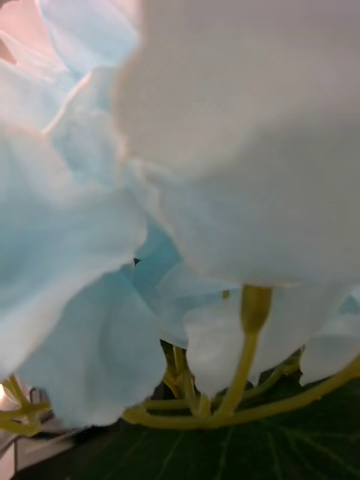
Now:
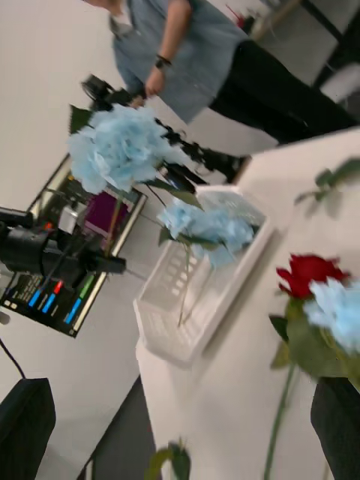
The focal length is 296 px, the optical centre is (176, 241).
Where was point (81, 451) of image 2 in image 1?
out of view
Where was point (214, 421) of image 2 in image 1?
out of view
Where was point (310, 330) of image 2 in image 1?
out of view
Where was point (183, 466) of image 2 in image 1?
out of view
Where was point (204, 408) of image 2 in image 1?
out of view
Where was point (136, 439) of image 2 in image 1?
out of view
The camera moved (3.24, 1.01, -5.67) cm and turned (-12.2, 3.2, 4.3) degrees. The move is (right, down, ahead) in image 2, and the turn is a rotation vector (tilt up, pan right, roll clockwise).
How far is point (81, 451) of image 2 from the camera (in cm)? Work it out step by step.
Match in image 1: out of view, so can't triangulate
Estimated depth ≈ 264.4 cm
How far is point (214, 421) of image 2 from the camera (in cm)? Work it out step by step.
Match in image 1: out of view, so can't triangulate
Estimated depth ≈ 48.4 cm
